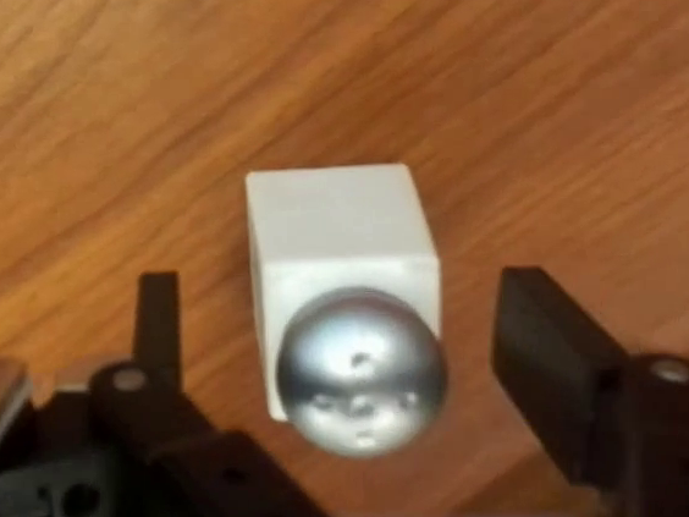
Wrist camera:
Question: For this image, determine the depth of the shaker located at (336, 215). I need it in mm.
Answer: 168mm

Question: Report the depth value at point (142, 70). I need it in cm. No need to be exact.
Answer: 19cm

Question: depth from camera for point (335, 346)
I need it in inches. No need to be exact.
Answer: 6in

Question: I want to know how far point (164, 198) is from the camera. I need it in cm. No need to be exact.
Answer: 20cm

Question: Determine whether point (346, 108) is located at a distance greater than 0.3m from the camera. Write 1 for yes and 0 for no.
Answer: 0

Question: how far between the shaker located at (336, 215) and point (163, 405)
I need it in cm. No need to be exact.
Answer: 6cm

